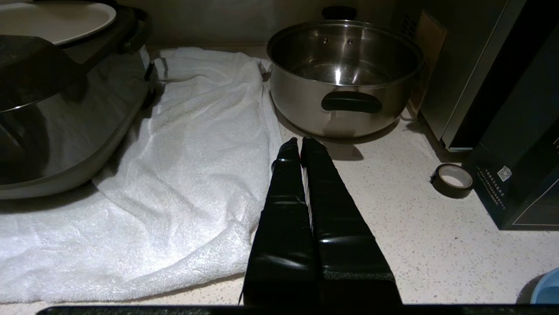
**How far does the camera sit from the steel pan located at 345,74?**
Approximately 54.6 centimetres.

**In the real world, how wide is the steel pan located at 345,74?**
Approximately 20.5 centimetres.

